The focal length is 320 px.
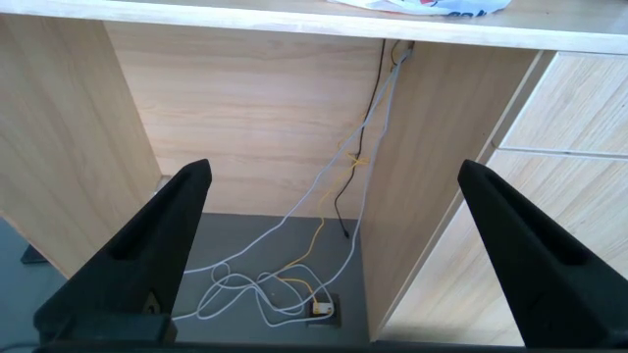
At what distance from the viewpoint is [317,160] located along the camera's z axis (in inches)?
44.56

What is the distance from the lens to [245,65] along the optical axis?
0.90 metres

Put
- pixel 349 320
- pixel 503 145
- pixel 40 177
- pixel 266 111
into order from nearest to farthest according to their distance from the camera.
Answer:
pixel 503 145, pixel 40 177, pixel 266 111, pixel 349 320

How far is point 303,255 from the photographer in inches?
48.92

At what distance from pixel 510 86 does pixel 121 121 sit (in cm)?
92.4

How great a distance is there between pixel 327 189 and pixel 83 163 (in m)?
0.75

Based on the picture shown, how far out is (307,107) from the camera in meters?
0.98

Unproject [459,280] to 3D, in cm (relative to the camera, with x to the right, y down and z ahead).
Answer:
(29.6, 20.3, 68.5)

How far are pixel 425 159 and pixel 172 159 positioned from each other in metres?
0.86

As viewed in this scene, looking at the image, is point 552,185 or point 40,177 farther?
point 40,177

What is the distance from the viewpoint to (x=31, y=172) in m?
0.61

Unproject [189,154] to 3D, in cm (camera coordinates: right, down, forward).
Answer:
(-42.8, -9.4, 113.5)

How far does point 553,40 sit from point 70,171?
855mm

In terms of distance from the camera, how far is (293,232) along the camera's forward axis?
1300 millimetres

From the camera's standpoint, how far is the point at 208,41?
0.85 metres

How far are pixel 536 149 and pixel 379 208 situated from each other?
634mm

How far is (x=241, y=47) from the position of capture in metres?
0.86

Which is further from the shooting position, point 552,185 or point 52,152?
point 52,152

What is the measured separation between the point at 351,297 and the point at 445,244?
0.64 meters

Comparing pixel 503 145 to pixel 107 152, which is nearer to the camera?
pixel 503 145

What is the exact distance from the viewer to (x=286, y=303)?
3.717 feet

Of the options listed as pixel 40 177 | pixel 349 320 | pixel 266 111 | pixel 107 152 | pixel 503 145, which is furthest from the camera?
pixel 349 320

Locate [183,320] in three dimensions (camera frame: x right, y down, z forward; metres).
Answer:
(-0.435, 0.454, 1.093)
